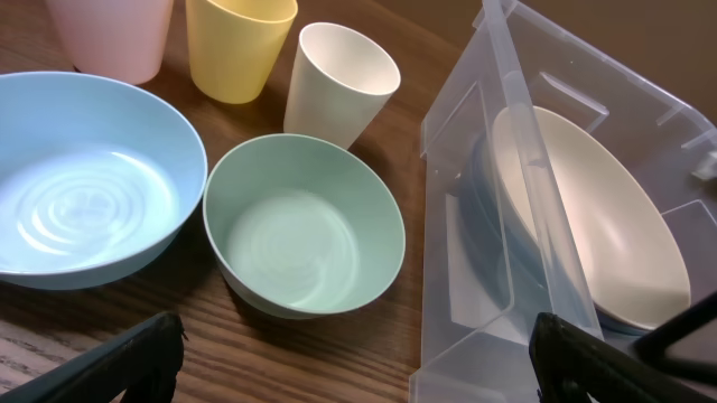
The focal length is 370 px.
[request] Does the extended centerline of the gripper come within 3.3 cm of the darker bluish bowl at (492, 252)? Yes or no?
[reply] No.
[request] Teleop check — nudging the hand 4 cm forward, would it still be short of the darker bluish bowl at (492, 252)? Yes or no?
[reply] Yes.
